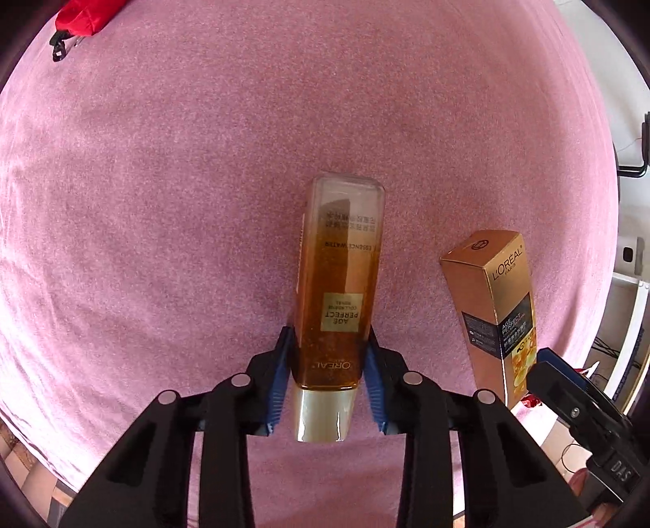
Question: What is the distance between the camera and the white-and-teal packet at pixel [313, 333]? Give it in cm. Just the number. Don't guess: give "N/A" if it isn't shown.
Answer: N/A

Question: Locate the gold cap and estimate the distance from the camera (cm). Don't guess: give "N/A" if it isn't shown.
Answer: [323, 415], 8.7 cm

Question: Give a pixel on the pink bedspread, and its distance along the optical axis in cm. Don't guess: give "N/A" if it isn't shown.
Answer: [162, 203], 8.9 cm

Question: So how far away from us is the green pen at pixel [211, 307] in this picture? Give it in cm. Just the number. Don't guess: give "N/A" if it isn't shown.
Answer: N/A

Question: camera to the spot at pixel [160, 150] distance pls
Give it in cm. Just the number.
Answer: 8.3

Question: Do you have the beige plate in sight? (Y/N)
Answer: N

Question: Give the pixel coordinates of a gold carton. Don't guess: give "N/A" if it isn't shown.
Answer: [493, 301]

